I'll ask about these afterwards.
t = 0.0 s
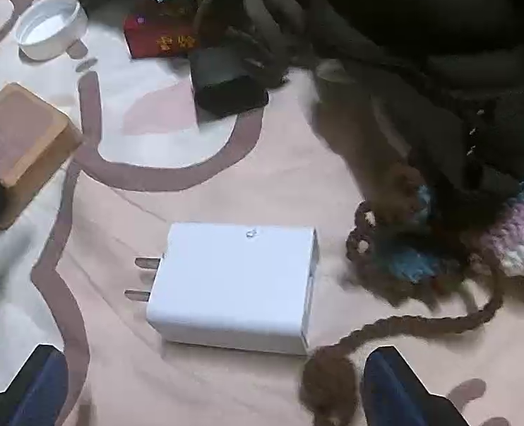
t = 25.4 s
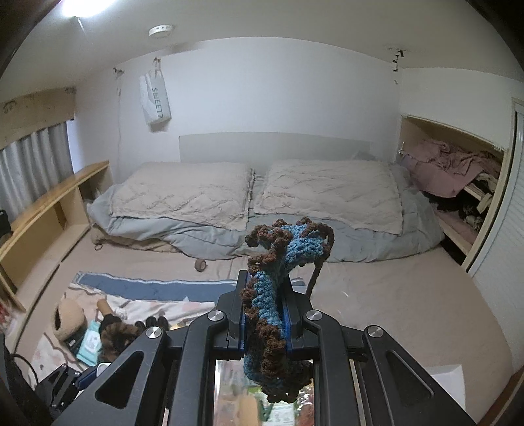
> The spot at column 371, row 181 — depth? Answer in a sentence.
That's 85.5 cm.
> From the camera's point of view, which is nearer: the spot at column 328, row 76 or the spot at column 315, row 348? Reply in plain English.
The spot at column 315, row 348, by the look of it.
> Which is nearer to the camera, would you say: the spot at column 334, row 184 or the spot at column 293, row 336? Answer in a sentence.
It's the spot at column 293, row 336.
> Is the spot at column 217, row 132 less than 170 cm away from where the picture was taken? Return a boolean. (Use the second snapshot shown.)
true
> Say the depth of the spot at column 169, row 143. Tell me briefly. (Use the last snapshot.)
Maybe 104.7 cm.
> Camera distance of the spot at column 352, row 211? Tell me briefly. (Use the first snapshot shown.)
Roughly 15.1 cm.
